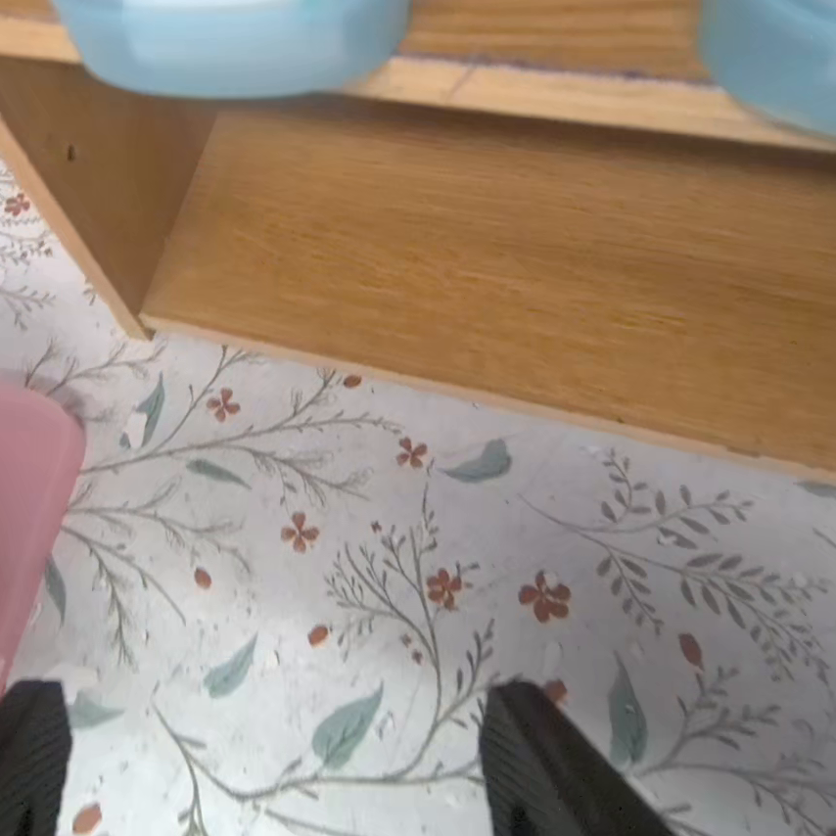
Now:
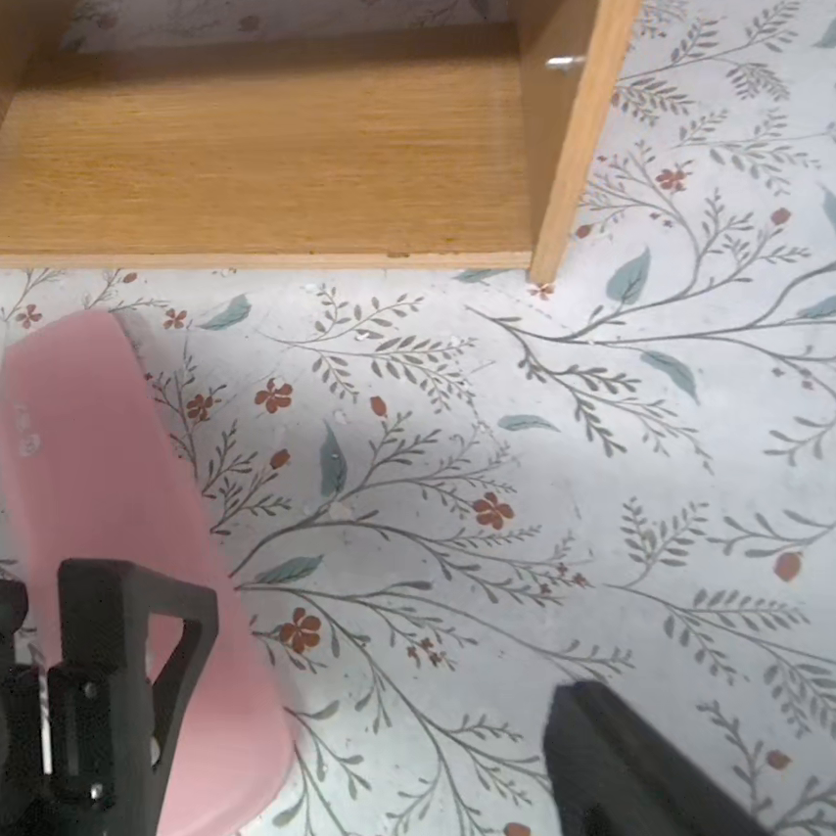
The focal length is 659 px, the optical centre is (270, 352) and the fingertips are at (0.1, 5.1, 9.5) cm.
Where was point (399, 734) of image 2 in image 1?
out of view
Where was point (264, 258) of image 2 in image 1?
[550, 411]
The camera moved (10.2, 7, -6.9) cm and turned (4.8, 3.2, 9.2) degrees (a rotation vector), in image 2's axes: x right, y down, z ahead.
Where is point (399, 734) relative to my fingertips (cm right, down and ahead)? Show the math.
In image 1: out of view, so can't triangulate
Depth by eye ≈ 23.9 cm
Right of the camera ≈ 4.7 cm
Down from the camera ≈ 12.9 cm
Offset = (right, down, depth) − fingertips = (4.7, 12.9, 23.9) − (0.1, 5.1, 9.5) = (4.6, 7.8, 14.4) cm
Would closing now pinch that exact spot? no
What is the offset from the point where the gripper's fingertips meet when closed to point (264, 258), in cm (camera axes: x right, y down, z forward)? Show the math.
In image 1: (550, 411)
Lens distortion: small
Corrected for the turn = (550, 411) rotated by (-4.8, -3.2, -9.2) degrees = (520, 423)
Parallax in x = 520 − 264 = 256 px
Pixels from centre = 520 − 270 = 250 px
Depth = (focal length × move right − pixels from centre × move ahead) ÷ parallax = (659 × 10.2 − 250 × (-6.9)) ÷ 256 = (6721.8 − (-1725)) ÷ 256 = 8446.8 ÷ 256 = 33.0 cm
Right of the camera ≈ -0.3 cm
Down from the camera ≈ -4.4 cm
Offset = (right, down, depth) − fingertips = (-0.3, -4.4, 33.0) − (0.1, 5.1, 9.5) = (-0.4, -9.5, 23.5) cm
Would closing now pinch that exact spot? no
